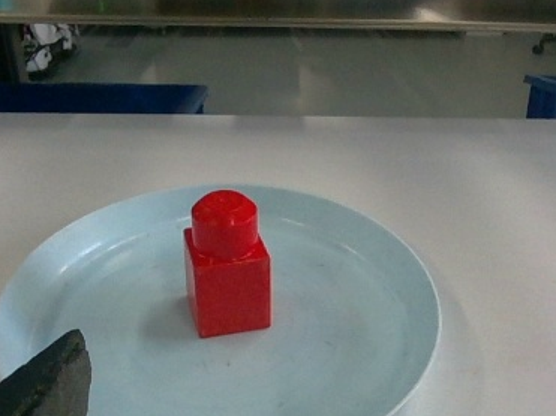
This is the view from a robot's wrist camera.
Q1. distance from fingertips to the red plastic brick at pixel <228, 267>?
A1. Approximately 5.7 inches

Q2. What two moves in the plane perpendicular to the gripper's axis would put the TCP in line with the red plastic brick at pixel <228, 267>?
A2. 1.4 inches left, then 2.6 inches down

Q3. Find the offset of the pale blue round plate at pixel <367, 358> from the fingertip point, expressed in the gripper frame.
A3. 0.9 inches right, then 4.2 inches down, then 4.5 inches forward

